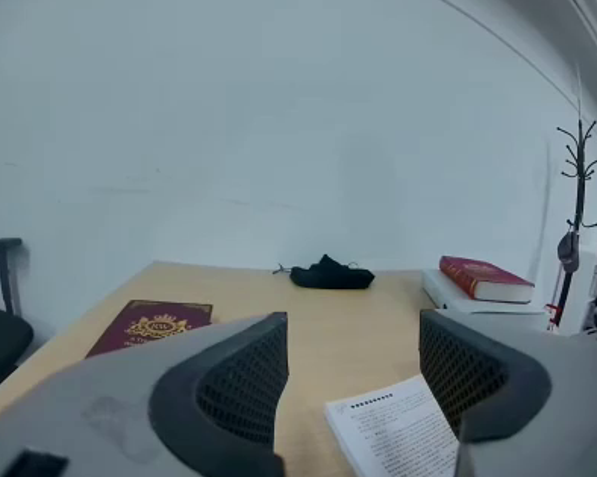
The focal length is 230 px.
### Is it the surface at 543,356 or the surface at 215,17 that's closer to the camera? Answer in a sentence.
The surface at 543,356 is the nearer one.

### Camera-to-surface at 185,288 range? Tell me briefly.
57.0 cm or so.

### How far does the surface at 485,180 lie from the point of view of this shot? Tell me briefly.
Roughly 84.4 cm from the viewpoint.

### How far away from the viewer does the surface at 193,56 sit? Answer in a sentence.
The surface at 193,56 sits about 59.7 cm away.

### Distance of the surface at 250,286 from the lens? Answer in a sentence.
I'd say 62.9 cm.

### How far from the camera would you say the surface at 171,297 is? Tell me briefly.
Roughly 51.7 cm from the viewpoint.

